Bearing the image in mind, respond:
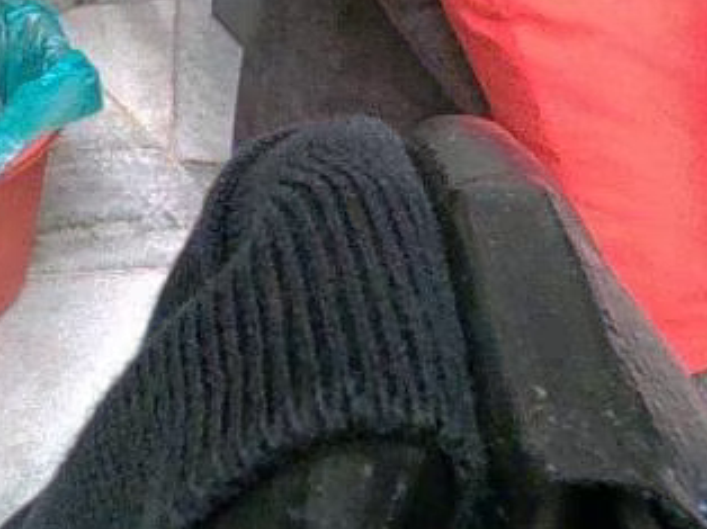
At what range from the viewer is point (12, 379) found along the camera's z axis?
2.520 feet

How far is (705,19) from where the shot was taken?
40.6cm

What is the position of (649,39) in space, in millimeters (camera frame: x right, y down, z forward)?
(130, -99, 406)

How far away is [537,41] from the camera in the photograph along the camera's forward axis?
0.41 meters

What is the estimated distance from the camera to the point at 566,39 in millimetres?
407

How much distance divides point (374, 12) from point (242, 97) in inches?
8.02

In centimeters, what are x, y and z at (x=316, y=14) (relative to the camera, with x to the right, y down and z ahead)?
(-2.3, -15.6, 55.7)

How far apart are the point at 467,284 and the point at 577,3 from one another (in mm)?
368

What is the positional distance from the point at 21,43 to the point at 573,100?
18.38 inches

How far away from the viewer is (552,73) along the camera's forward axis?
0.41m

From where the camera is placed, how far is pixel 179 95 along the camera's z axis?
39.62 inches

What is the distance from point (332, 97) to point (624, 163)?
212 mm

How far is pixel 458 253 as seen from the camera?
65 mm

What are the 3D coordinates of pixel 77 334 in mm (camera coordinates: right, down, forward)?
(-249, 63, 810)

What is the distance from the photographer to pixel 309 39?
0.57 m

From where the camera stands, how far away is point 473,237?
0.07 metres
